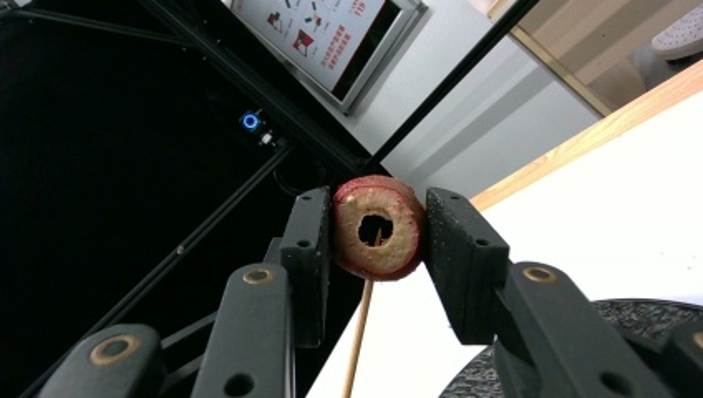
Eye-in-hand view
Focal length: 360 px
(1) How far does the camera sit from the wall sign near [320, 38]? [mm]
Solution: 1697
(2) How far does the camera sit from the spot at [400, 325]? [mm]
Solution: 411
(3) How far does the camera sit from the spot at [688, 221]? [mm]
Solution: 194
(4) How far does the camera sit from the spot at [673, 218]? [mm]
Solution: 203
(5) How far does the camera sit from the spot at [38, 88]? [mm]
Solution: 1323
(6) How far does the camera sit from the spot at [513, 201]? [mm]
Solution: 389
